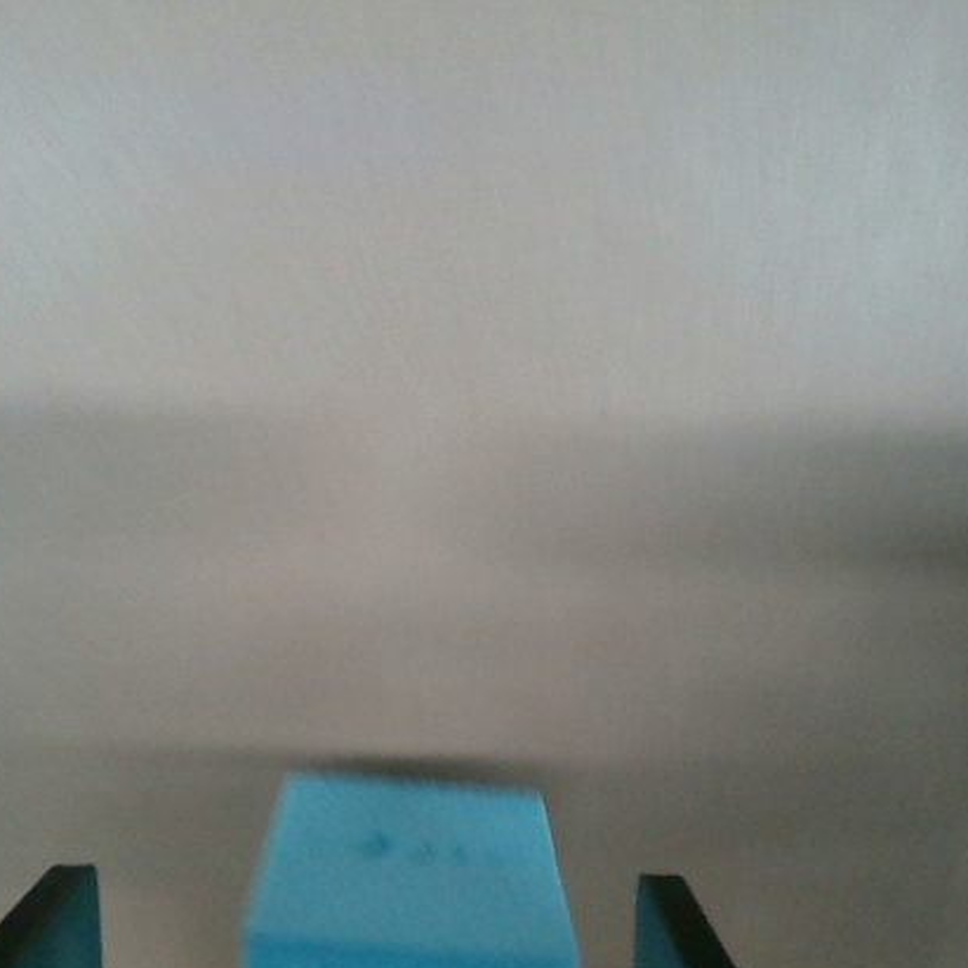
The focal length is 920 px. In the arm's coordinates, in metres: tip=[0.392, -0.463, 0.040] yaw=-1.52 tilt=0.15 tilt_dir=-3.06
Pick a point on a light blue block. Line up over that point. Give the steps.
Light blue block: pixel (408, 952)
Going straight down, the gripper lands at: (370, 913)
Gap right in the picture: about 0.007 m
Gap up in the picture: about -0.002 m
Picture right, in the arm's axes = (cos(yaw), sin(yaw)) = (cos(-1.52), sin(-1.52)) = (0.051, -0.999)
Picture up, in the arm's axes = (-sin(yaw), cos(yaw)) = (0.999, 0.051)
Move = gap right * picture right + gap up * picture up = 0.007 * (0.051, -0.999) + (-0.002) * (0.999, 0.051) = (-0.002, -0.007) m
Goal = tip + move = (0.392, -0.463) + (-0.002, -0.007) = (0.390, -0.470) m
Distance to move = sqrt((-0.002)^2 + (-0.007)^2) = 0.007 m
Lined up before moving (within 0.02 m)? 0.007 < 0.02, so yes
